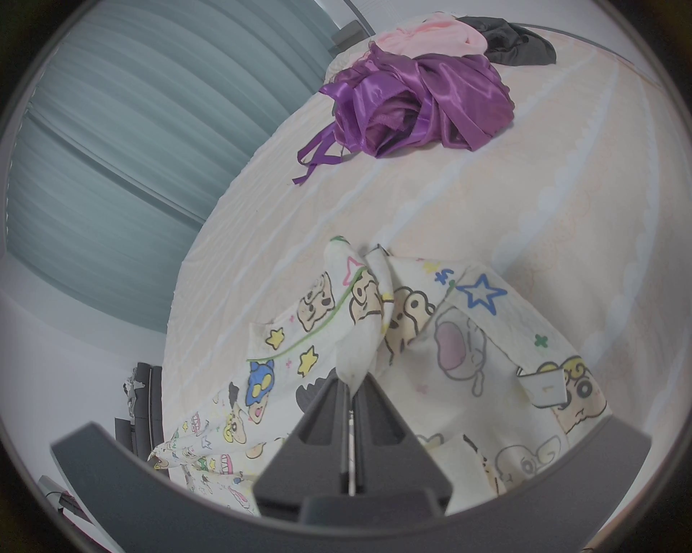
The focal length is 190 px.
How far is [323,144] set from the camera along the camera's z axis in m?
0.273

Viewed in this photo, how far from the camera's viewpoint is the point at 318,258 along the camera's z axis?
0.185m

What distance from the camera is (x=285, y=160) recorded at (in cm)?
40.6

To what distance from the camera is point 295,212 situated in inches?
9.84

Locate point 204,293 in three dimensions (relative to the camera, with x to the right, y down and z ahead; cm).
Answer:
(-35.9, 4.2, 40.5)

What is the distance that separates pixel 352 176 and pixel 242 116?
4.257 ft

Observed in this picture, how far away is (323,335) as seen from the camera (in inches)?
4.99

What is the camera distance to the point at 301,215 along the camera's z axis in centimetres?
23.7

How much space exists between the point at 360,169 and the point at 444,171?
100 mm

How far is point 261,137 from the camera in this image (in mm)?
1005

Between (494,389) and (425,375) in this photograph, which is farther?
(425,375)

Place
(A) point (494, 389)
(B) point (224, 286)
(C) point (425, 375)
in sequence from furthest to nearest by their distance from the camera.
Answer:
(B) point (224, 286), (C) point (425, 375), (A) point (494, 389)

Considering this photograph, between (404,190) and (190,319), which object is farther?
(190,319)

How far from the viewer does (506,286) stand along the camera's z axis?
0.283 feet

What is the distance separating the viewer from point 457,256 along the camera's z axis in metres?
0.110

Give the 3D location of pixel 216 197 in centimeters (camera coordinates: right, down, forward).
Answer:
(-94.1, -58.0, 113.6)

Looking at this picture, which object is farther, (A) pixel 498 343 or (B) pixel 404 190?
(B) pixel 404 190

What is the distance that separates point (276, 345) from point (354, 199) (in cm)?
16.2

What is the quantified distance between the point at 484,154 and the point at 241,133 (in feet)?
4.629

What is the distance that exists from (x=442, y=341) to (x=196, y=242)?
48.57 inches

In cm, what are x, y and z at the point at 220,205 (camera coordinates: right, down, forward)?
(-63.3, -36.3, 80.1)

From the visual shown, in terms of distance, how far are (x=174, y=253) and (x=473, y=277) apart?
1.874 metres

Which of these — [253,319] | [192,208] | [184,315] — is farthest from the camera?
[192,208]
